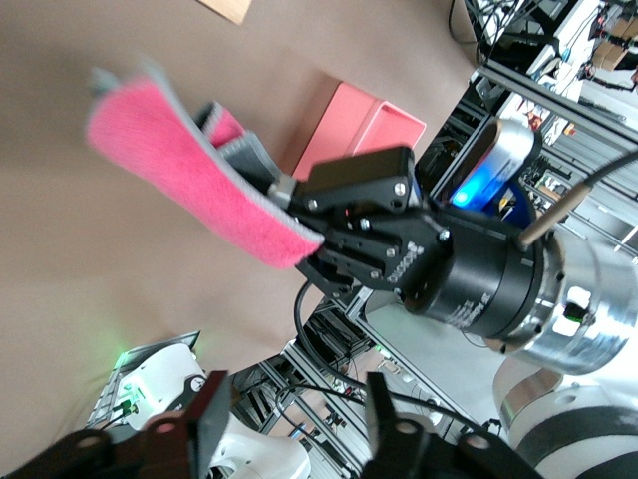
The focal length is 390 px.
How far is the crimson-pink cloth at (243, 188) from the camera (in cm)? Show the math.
Real span ≈ 14.4 cm
Edges: (106, 93), (321, 242)
Apparent span = √((321 − 106)² + (242 − 93)²) = 262 px
Distance = focal length × real span ÷ apparent span = 390 × 14.4 ÷ 262 = 21.4 cm
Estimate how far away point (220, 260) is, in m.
0.801
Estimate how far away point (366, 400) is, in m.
0.151
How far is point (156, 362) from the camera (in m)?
0.840
